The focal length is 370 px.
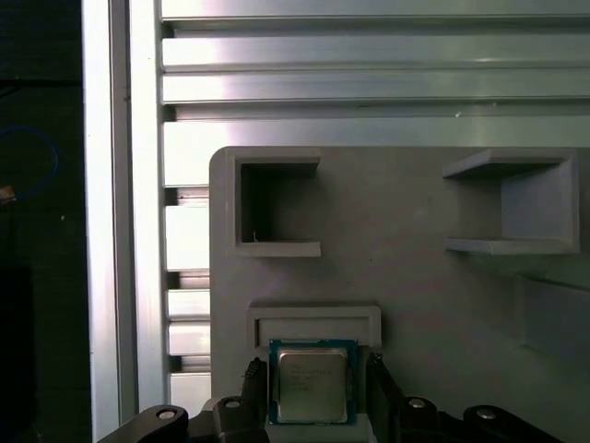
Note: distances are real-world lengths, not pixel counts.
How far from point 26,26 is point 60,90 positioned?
0.658ft

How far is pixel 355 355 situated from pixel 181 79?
0.150 metres

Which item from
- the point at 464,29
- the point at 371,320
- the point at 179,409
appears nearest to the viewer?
the point at 179,409

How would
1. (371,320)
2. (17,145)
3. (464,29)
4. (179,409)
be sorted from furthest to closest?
(17,145) > (464,29) > (371,320) > (179,409)

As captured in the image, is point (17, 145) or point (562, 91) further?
point (17, 145)

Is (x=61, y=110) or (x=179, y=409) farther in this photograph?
(x=61, y=110)

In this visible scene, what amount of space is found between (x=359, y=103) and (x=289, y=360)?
0.401 ft

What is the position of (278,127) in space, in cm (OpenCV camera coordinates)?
(-0.8, -4.7, 17.3)

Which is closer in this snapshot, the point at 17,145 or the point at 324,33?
the point at 324,33

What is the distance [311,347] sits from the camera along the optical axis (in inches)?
6.08

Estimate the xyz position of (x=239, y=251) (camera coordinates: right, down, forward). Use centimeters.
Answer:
(-2.0, 0.9, 12.7)

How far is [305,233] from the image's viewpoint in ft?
0.550

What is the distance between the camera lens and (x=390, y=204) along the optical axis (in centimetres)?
16.8

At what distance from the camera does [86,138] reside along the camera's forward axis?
17.2 cm

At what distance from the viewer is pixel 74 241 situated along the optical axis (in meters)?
1.021

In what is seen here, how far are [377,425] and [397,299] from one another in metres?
0.059

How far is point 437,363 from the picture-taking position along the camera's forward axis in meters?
0.169

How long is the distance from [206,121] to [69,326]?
108.2cm

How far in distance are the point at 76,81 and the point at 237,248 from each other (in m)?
1.149

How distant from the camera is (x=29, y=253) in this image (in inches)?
40.07

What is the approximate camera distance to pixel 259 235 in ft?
0.548

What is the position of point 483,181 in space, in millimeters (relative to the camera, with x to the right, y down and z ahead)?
(87, -21, 168)

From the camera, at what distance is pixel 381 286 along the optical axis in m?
0.168
